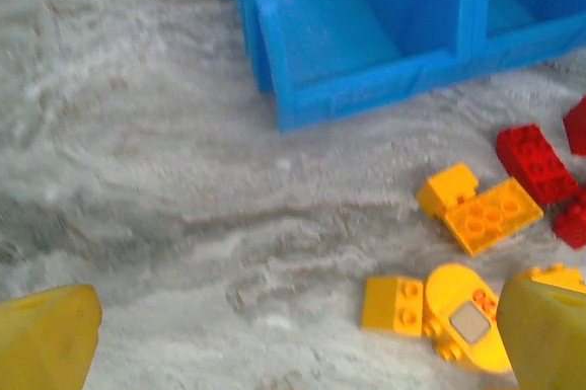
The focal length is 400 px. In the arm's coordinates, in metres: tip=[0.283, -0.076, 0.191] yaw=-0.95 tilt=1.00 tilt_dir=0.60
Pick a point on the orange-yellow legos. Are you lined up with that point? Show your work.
Orange-yellow legos: at (479, 216)
Spot straight below the gripper: (287, 363)
Offset right in the image ≈ 0.131 m
Offset up in the image ≈ 0.089 m
Image right, in the arm's axes = (cos(yaw), sin(yaw)) = (cos(-0.95), sin(-0.95)) = (0.582, -0.813)
Image up, in the arm's axes = (-sin(yaw), cos(yaw)) = (0.813, 0.582)
Move = offset right * image right + offset up * image up = 0.131 * (0.582, -0.813) + 0.089 * (0.813, 0.582) = (0.149, -0.055) m
Target = tip + move = (0.283, -0.076) + (0.149, -0.055) = (0.432, -0.131) m
Distance to move = sqrt(0.149^2 + (-0.055)^2) = 0.159 m
Lined up (within 0.02 m)? 0.159 >= 0.02, so no
